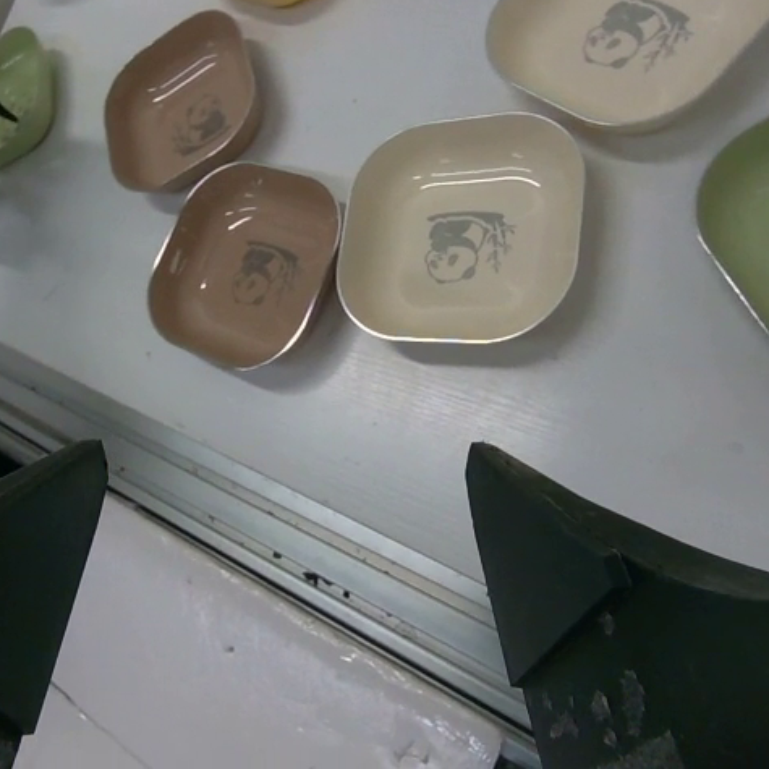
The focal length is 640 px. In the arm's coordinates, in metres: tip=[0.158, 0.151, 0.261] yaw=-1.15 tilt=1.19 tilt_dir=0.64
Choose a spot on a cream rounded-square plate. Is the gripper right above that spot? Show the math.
Cream rounded-square plate: at (463, 211)
Where the gripper would land: (504, 509)
Error right in the picture ≈ -0.013 m
Error up in the picture ≈ 0.190 m
Picture right, in the arm's axes = (cos(yaw), sin(yaw)) = (cos(-1.15), sin(-1.15)) = (0.408, -0.913)
Picture up, in the arm's axes = (-sin(yaw), cos(yaw)) = (0.913, 0.408)
Move = error right × picture right + error up × picture up = -0.013 × (0.408, -0.913) + 0.190 × (0.913, 0.408) = (0.168, 0.089) m
Target = tip + move = (0.158, 0.151) + (0.168, 0.089) = (0.326, 0.240) m
Distance to move = √(0.168² + 0.089²) = 0.190 m
Lined up (within 0.02 m)? 0.190 ≥ 0.02, so no
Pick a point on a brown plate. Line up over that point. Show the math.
Brown plate: at (245, 266)
Where the gripper would land: (504, 509)
Error right in the picture ≈ -0.178 m
Error up in the picture ≈ 0.184 m
Picture right, in the arm's axes = (cos(yaw), sin(yaw)) = (cos(-1.15), sin(-1.15)) = (0.408, -0.913)
Picture up, in the arm's axes = (-sin(yaw), cos(yaw)) = (0.913, 0.408)
Move = error right × picture right + error up × picture up = -0.178 × (0.408, -0.913) + 0.184 × (0.913, 0.408) = (0.095, 0.238) m
Target = tip + move = (0.158, 0.151) + (0.095, 0.238) = (0.253, 0.389) m
Distance to move = √(0.095² + 0.238²) = 0.256 m
Lined up already (within 0.02 m)? 0.256 ≥ 0.02, so no
